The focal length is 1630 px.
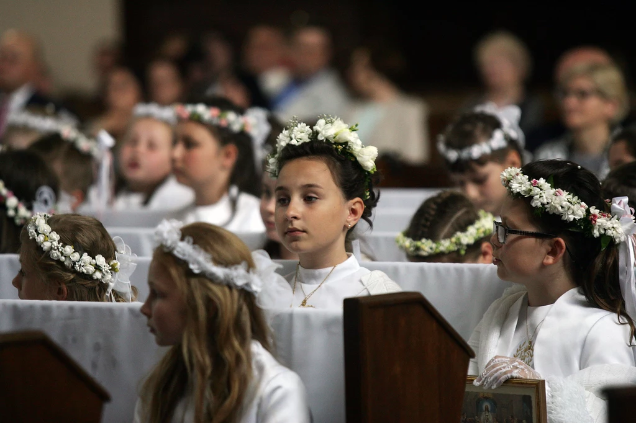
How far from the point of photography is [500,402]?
423 cm

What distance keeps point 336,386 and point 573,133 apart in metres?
6.69

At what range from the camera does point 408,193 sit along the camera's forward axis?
10.2 meters

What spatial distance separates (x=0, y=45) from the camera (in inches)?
651

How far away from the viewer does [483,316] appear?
520cm

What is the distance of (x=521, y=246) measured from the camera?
4.82 metres

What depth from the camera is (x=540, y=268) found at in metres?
4.84

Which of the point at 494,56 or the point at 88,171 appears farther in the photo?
the point at 494,56

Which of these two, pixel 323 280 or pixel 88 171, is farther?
pixel 88 171

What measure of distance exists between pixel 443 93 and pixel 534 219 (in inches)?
511

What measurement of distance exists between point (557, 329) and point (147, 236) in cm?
271

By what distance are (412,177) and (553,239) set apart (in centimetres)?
654

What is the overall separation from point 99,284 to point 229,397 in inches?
55.0

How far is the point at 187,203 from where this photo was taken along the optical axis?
380 inches

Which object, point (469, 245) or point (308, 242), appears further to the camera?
point (469, 245)

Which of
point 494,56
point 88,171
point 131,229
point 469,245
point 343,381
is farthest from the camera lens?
point 494,56

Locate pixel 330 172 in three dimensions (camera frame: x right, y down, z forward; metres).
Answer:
(0.04, -0.12, 5.25)

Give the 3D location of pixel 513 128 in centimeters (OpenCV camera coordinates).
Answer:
(100, -42, 830)

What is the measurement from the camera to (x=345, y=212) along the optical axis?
5.29 m

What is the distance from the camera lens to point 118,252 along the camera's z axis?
5.21 meters

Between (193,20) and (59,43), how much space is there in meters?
1.57

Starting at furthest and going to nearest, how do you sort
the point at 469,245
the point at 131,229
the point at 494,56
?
the point at 494,56
the point at 131,229
the point at 469,245

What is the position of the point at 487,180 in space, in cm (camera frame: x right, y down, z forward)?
(80, -15, 769)
